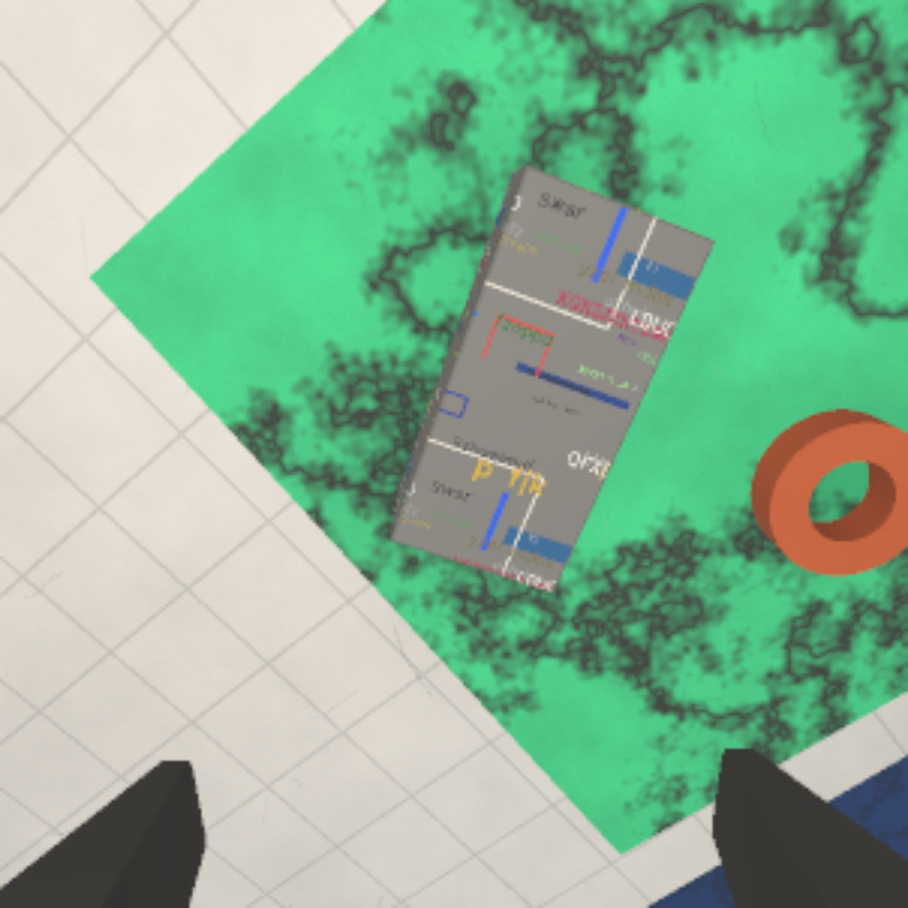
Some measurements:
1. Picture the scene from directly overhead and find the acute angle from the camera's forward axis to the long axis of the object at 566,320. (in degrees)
22°.
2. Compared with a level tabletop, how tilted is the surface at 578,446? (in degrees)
0°.
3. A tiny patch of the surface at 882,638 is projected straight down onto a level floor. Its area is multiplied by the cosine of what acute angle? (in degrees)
0°.
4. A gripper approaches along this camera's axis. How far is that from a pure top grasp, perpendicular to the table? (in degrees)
18°.
